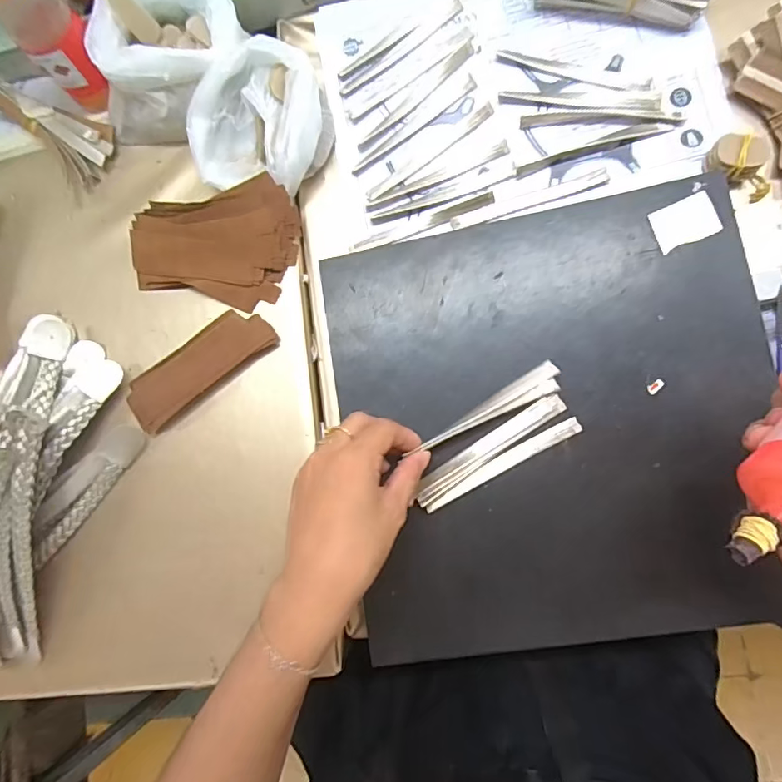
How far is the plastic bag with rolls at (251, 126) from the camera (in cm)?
39.2
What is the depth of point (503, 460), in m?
0.338
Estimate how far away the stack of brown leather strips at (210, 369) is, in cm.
39.9
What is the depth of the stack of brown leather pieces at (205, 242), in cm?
39.5
